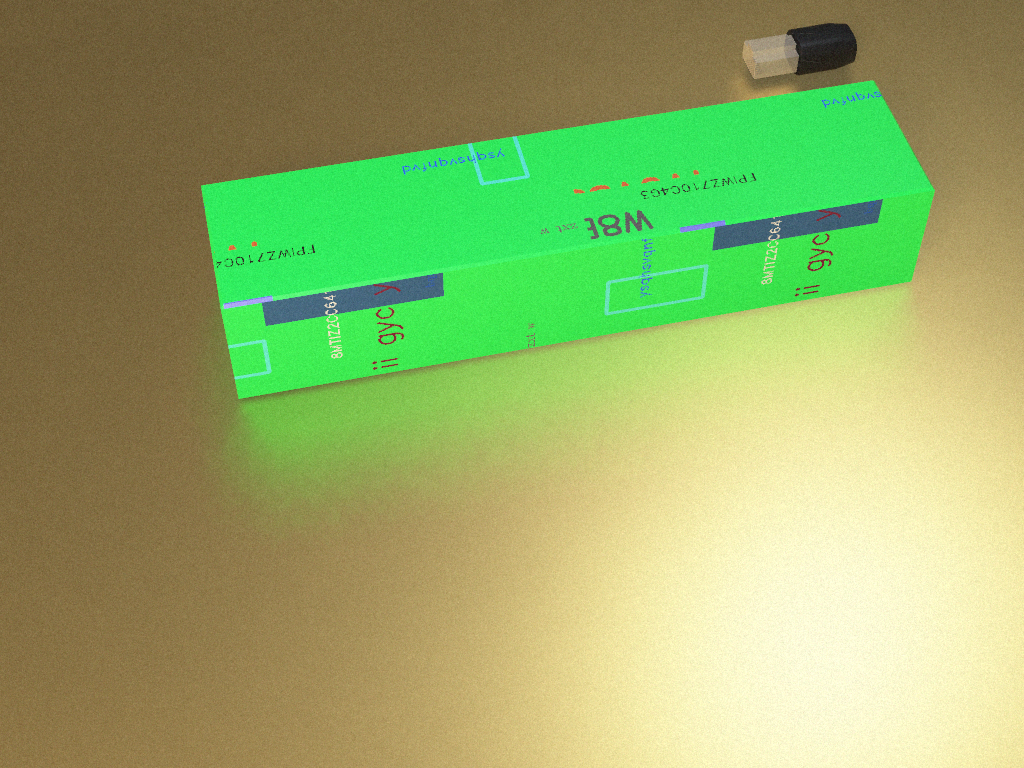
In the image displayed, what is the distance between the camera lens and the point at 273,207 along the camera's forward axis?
0.467m

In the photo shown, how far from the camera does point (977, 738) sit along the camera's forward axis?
407mm

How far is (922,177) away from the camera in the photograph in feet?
1.556

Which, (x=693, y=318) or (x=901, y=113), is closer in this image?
(x=693, y=318)

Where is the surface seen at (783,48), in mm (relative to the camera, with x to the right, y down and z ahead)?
(88, -108, 553)

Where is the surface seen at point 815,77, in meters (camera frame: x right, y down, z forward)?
(0.099, -0.100, 0.560)

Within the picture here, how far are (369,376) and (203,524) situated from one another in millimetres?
65

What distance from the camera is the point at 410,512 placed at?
44.9cm

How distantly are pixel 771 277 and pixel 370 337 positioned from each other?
0.115m

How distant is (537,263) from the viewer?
18.05 inches

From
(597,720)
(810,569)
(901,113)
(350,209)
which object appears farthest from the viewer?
(901,113)

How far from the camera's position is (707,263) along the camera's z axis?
0.474 m

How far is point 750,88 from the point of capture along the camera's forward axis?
55.7 centimetres

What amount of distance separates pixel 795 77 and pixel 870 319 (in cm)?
10.7

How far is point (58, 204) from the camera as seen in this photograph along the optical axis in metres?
0.523

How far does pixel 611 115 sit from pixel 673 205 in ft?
0.295

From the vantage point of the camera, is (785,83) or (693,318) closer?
(693,318)
